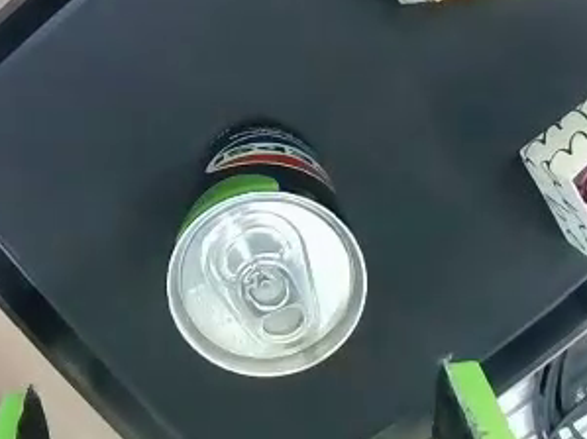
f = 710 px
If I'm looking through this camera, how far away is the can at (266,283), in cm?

18.6 centimeters.

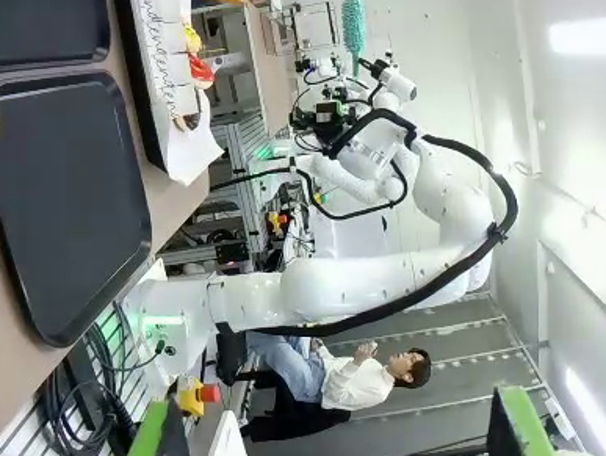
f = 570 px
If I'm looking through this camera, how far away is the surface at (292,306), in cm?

105.8 centimeters.

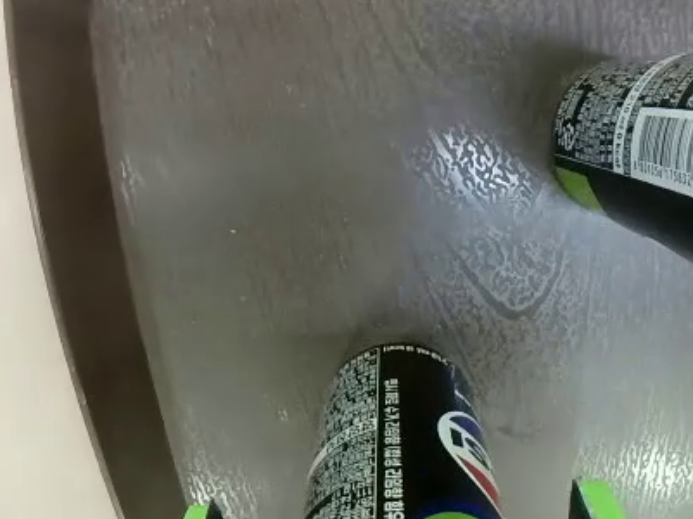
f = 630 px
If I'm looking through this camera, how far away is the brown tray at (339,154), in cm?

20.2 centimeters.

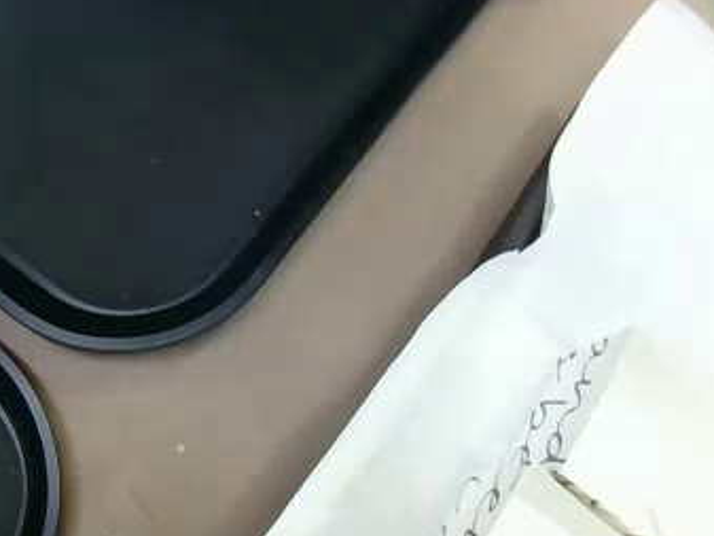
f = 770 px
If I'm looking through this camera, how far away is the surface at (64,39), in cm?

27.5 centimeters.

